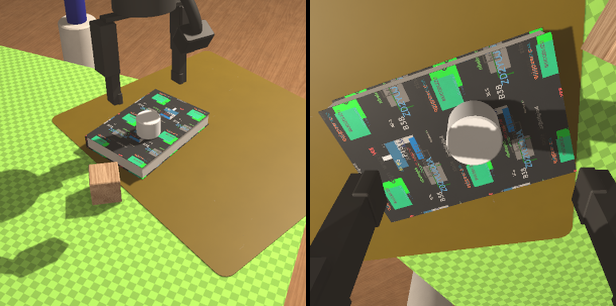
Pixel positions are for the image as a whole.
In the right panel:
Depth to the cylinder at (474, 133), please.
Answer: Approximately 17.8 cm.
camera distance: pixel (526, 124) less than pixel (476, 262)? Return a boolean.
Answer: True
Is pixel (366, 287) or the book at (423, 111) the nearer one?
Answer: The book at (423, 111) is in front.
Need to know the nearer one: pixel (434, 177) or pixel (490, 109).
Answer: The nearer one is pixel (490, 109).
How far into the scene is pixel (537, 191), counting from the camera?
Answer: It's roughly 27.2 cm from the lens.
Judging from the image, how far is the book at (423, 111) from the cylinder at (474, 133)?
Answer: Just about 4.7 cm.
Length of the straight line joining pixel (366, 287) and pixel (434, 177)?
Answer: roughly 152.2 cm
I need the actual distance from pixel (537, 191) to pixel (490, 109), not the on-screen one.
Answer: I get 12.0 cm.
